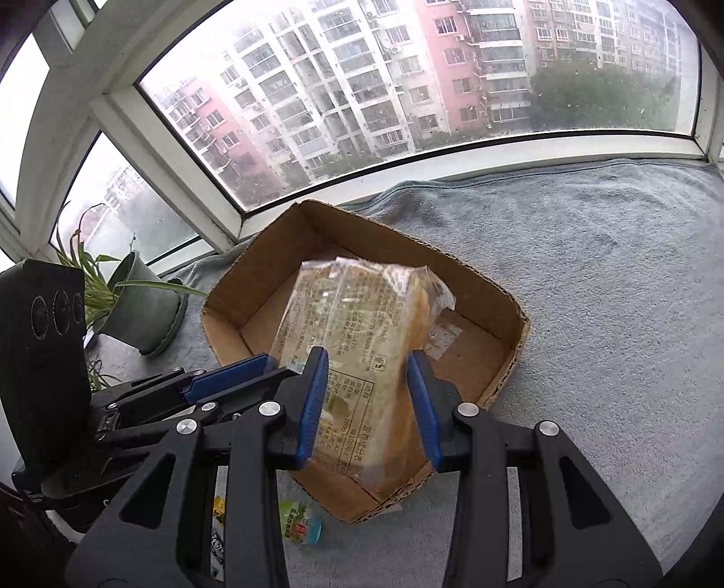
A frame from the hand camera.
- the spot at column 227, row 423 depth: 3 inches
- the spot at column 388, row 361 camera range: 5 inches
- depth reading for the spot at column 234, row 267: 11 inches
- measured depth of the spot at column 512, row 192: 11 inches
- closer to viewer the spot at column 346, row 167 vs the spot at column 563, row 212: The spot at column 563, row 212
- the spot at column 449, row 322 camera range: 8 inches
